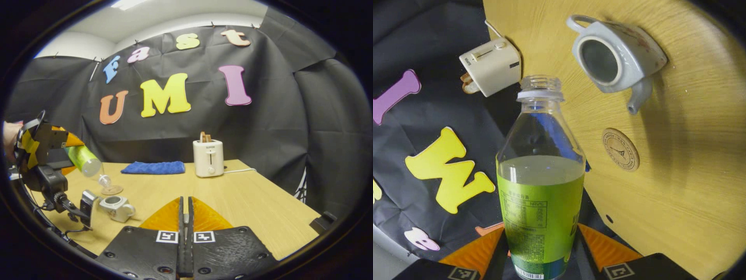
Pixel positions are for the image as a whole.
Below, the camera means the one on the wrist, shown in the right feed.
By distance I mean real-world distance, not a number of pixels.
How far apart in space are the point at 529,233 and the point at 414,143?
27.94 inches

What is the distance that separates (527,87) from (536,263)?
0.142 m

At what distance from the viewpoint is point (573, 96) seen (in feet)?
1.016

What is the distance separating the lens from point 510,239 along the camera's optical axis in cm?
9.6

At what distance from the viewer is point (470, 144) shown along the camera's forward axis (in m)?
0.561

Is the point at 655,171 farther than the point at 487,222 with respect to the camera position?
No

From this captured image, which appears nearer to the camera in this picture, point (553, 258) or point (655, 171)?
point (553, 258)

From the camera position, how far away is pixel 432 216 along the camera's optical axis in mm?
535

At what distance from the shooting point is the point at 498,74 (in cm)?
40.2

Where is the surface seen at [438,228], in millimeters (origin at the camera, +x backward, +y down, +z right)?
(-544, 485, -600)

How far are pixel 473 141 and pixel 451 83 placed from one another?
0.296m

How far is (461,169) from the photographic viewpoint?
0.553m

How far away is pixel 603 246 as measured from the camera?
0.091 meters

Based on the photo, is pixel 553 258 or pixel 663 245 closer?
pixel 553 258

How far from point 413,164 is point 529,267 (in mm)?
720

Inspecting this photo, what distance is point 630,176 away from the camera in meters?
0.293

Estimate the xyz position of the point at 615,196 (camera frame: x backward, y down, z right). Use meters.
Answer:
(-0.414, 0.168, 0.160)

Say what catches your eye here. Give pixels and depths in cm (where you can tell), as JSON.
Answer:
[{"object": "round coaster", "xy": [621, 149], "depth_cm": 27.3}, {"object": "clear water bottle", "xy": [540, 188]}, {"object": "white teapot", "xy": [615, 60]}]
